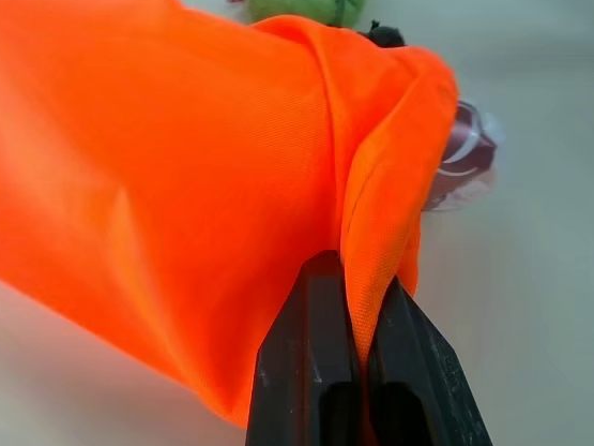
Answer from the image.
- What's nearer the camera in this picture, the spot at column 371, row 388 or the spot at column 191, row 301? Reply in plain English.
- The closer one is the spot at column 371, row 388.
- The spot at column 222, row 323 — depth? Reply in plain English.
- It's roughly 9.1 cm from the lens.
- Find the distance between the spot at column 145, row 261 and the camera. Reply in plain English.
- 9.1 cm.
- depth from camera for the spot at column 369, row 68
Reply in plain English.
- Somewhere near 10.1 cm.
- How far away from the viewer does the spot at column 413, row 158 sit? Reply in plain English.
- Estimated at 8.2 cm.
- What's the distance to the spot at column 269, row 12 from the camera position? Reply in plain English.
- The depth is 20.5 cm.
